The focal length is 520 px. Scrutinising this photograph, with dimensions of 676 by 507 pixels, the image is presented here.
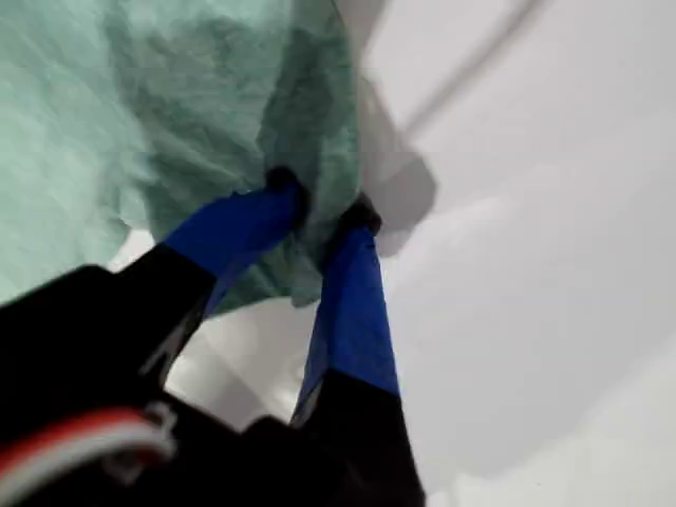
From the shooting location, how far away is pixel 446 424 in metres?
0.26

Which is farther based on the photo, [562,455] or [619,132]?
[562,455]

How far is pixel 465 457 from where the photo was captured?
27.9 centimetres

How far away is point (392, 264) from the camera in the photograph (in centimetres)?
20.3

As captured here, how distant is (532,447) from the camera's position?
0.26 m

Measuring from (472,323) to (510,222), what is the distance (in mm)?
53

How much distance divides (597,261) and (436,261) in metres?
0.06

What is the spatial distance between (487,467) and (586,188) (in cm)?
17.8

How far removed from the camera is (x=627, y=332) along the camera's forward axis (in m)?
0.20

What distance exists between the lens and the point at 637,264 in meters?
0.18

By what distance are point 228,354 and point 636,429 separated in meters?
0.20

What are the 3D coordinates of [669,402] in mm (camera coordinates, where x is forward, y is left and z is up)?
(223, -142, -64)

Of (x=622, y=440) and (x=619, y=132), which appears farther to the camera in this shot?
(x=622, y=440)

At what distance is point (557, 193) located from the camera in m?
0.17

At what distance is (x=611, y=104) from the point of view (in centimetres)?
14.8

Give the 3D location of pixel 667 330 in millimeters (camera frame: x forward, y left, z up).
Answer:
(197, -125, -29)

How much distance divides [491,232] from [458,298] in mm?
35

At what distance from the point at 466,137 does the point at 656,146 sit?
0.178ft

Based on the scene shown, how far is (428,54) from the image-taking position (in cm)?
14.9

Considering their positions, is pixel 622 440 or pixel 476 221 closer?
pixel 476 221

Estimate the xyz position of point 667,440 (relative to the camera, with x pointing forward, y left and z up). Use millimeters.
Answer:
(239, -152, -86)
